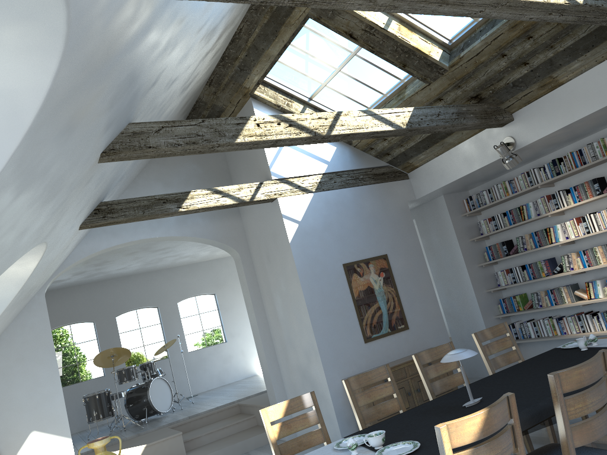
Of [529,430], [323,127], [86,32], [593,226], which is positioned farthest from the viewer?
[593,226]

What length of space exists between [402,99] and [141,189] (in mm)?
3679

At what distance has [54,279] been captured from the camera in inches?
259

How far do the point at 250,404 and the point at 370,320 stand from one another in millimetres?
2668

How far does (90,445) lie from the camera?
21.3 ft

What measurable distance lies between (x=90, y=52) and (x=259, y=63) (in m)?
4.27

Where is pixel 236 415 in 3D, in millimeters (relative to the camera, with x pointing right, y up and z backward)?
(-1077, -3038, -8486)

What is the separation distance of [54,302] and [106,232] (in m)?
5.18

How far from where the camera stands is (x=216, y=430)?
7764 millimetres

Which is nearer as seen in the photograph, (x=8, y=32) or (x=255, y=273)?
(x=8, y=32)

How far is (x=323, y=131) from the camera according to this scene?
481cm

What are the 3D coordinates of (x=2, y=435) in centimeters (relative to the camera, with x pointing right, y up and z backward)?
(-333, -230, -580)

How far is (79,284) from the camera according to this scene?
11.2 m

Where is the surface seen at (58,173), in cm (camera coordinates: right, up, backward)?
(-145, 32, -311)

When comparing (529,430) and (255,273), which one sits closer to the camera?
(529,430)

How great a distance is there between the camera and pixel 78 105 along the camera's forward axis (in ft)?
8.32

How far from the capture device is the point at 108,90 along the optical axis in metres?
2.83

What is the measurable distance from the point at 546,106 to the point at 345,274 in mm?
3048

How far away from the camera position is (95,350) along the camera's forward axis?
443 inches

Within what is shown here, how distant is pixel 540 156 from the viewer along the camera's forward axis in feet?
22.9

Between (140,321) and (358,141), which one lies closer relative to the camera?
(358,141)

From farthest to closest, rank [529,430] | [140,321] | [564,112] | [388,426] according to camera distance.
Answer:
[140,321] > [564,112] > [388,426] > [529,430]

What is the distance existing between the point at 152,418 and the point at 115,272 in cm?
314
